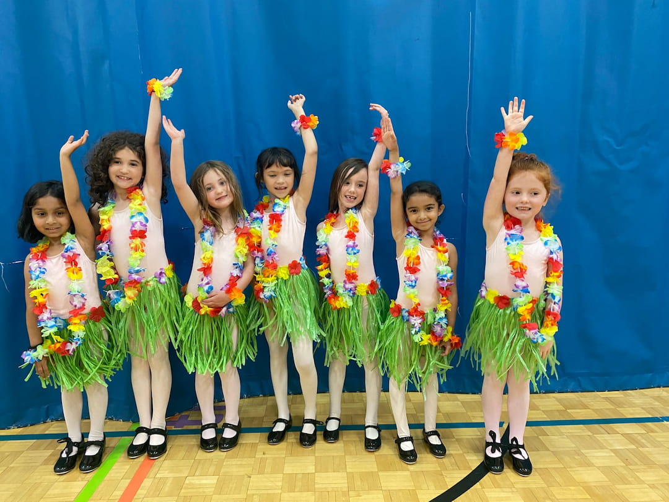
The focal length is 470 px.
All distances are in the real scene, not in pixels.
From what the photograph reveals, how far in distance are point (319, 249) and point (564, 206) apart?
4.39 ft

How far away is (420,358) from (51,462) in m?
1.72

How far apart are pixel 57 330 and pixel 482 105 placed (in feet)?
7.30

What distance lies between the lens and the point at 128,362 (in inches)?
94.7

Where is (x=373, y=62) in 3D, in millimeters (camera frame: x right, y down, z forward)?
(195, -949, 2359)

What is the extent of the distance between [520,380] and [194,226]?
1.54 metres

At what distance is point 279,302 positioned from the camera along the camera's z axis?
6.84 feet

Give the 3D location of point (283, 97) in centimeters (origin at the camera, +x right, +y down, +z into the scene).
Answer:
(-26, -79, 241)

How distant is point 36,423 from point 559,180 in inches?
117

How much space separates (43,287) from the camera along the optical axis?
6.40 ft

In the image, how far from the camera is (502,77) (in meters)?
2.35

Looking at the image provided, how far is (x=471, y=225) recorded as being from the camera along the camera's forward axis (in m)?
2.46

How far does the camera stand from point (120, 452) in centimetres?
214

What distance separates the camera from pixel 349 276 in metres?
2.09

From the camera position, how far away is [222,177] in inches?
80.2

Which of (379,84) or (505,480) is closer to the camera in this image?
(505,480)

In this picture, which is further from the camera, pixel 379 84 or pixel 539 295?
pixel 379 84

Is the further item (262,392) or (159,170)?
(262,392)

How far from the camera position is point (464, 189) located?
2.46 m

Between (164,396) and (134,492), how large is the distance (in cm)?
41

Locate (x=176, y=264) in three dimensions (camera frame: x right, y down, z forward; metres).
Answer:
(-0.83, 0.07, 2.46)
